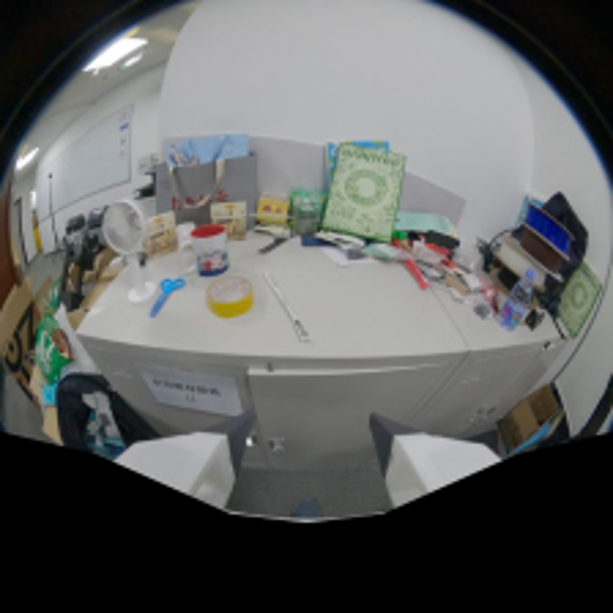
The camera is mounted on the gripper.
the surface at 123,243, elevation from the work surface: 13.2 cm.
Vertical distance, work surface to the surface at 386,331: 0.0 cm.
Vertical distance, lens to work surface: 27.7 cm.
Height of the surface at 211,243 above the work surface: 7.9 cm.
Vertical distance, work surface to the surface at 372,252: 1.6 cm.
